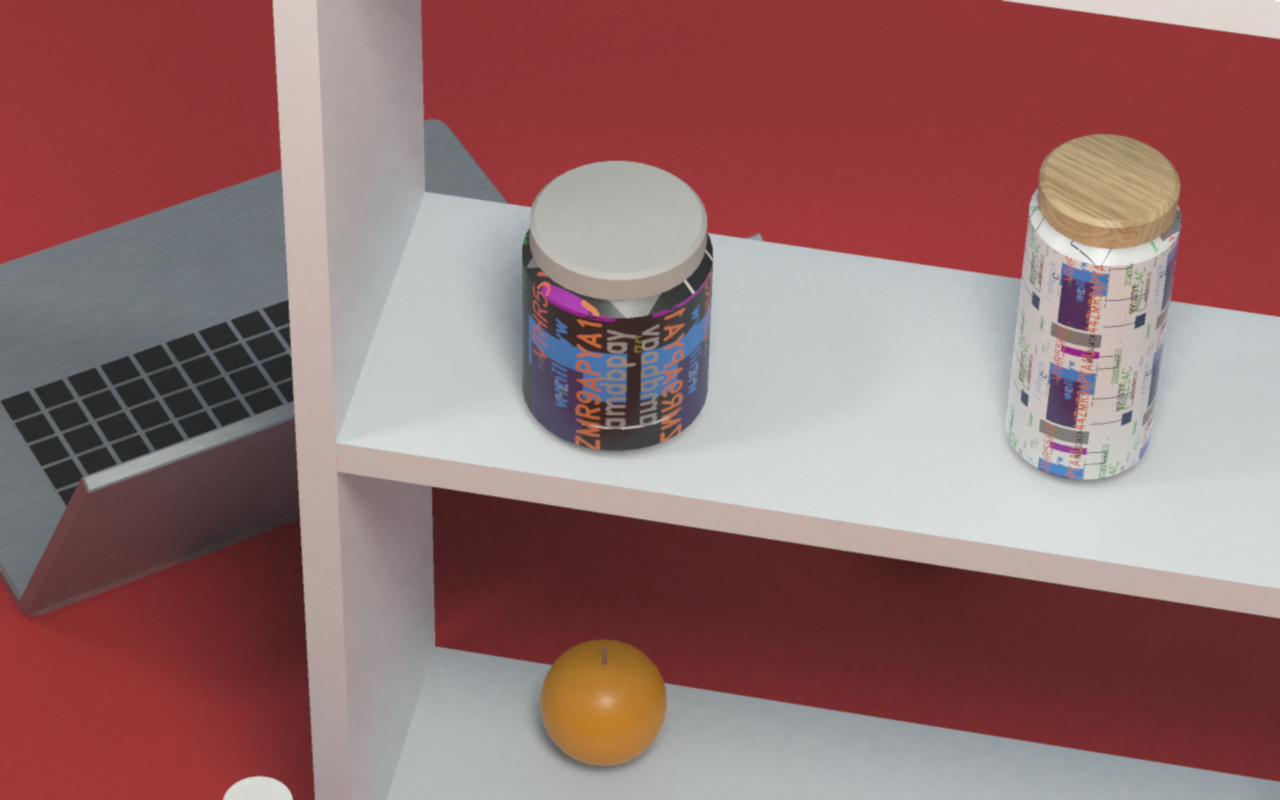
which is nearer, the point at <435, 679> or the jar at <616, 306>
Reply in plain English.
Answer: Between the point at <435, 679> and the jar at <616, 306>, the one more in the foreground is the jar at <616, 306>.
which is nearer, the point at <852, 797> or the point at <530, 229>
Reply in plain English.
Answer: Between the point at <852, 797> and the point at <530, 229>, the one more in the foreground is the point at <530, 229>.
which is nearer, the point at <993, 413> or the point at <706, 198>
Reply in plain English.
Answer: Between the point at <993, 413> and the point at <706, 198>, the one more in the foreground is the point at <993, 413>.
